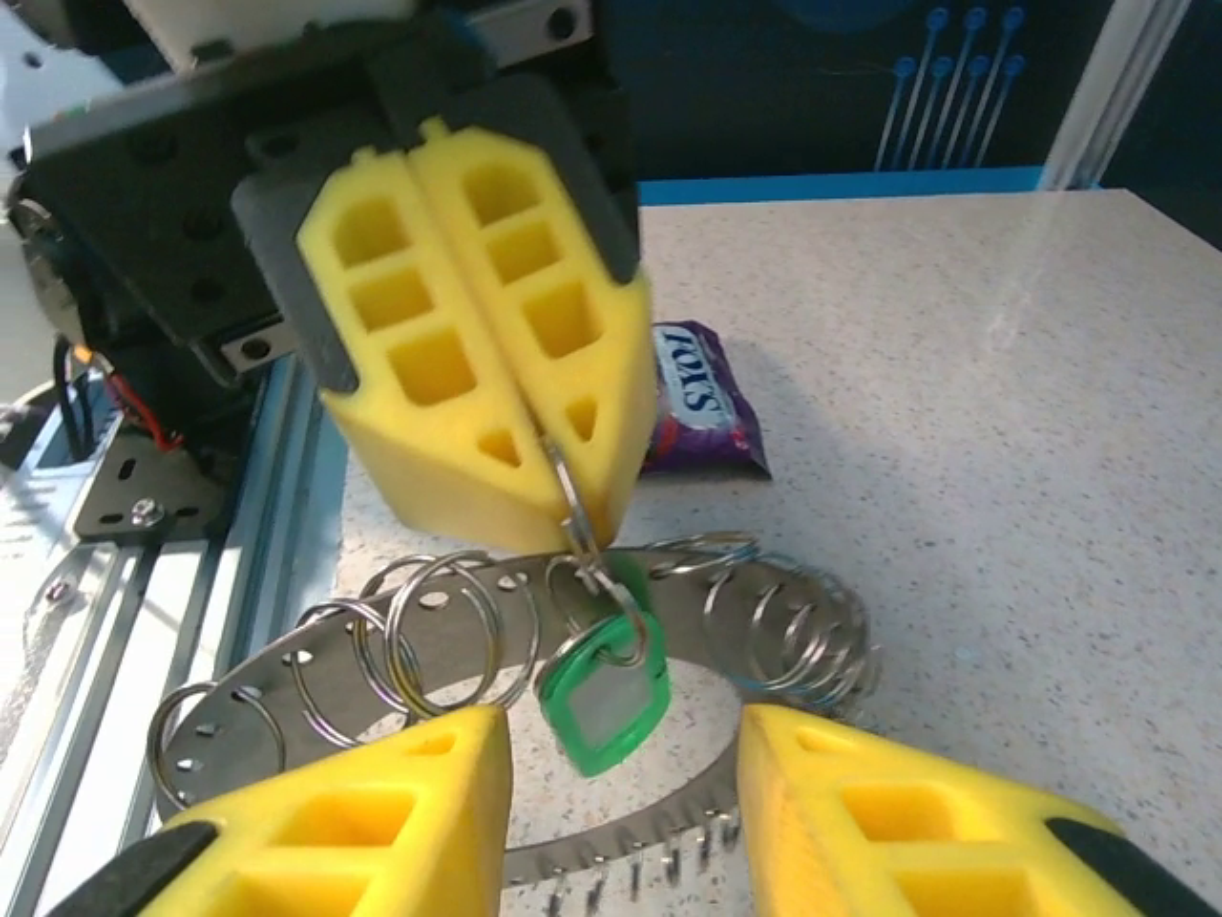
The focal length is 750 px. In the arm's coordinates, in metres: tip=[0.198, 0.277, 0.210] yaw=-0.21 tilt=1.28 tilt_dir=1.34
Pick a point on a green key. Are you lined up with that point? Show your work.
Green key: at (604, 692)
Spot straight below the gripper: below the image
Error right in the image ~ -0.002 m
Error up in the image ~ 0.015 m
Image right, in the arm's axes = (cos(yaw), sin(yaw)) = (cos(-0.21), sin(-0.21)) = (0.978, -0.208)
Image up, in the arm's axes = (-sin(yaw), cos(yaw)) = (0.208, 0.978)
Move = error right * image right + error up * image up = -0.002 * (0.978, -0.208) + 0.015 * (0.208, 0.978) = (0.001, 0.015) m
Target = tip + move = (0.198, 0.277) + (0.001, 0.015) = (0.199, 0.292) m
Length of the move = sqrt(0.001**2 + 0.015**2) = 0.015 m
Lined up (within 0.02 m)? 0.015 < 0.02, so yes
